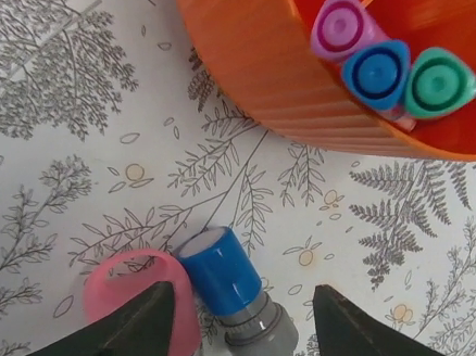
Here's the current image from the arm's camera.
<question>Which object is smaller, the green-capped marker at [443, 85] or the blue-capped highlighter at [260, 329], in terms of real physical size?</question>
<answer>green-capped marker</answer>
<question>The green-capped marker at [443, 85]: which way does the blue-capped highlighter at [260, 329] have to move to get there, right or left?</question>
<answer>right</answer>
<question>In comparison to the blue-capped highlighter at [260, 329], how is the green-capped marker at [443, 85] placed relative to the camera: closer or farther?</question>
<answer>closer</answer>
<question>Considering only the image's vertical axis, to reach the blue-capped highlighter at [260, 329], which way does the green-capped marker at [443, 85] need to move?</question>
<answer>down</answer>
